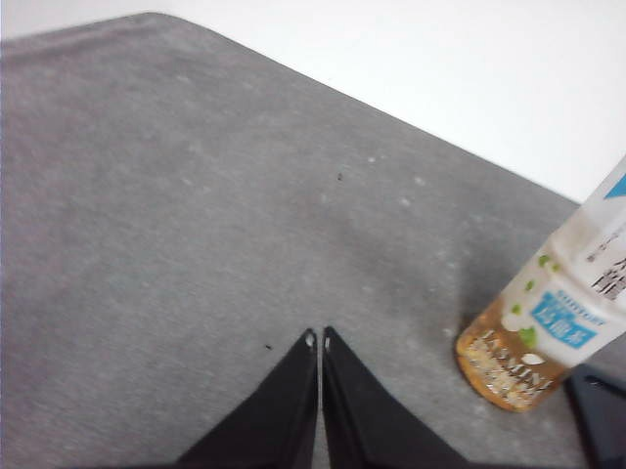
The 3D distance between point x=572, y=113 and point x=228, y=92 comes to 47.7 cm.
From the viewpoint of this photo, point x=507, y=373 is 28.0 cm away.
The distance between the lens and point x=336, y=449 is 10.2 cm.
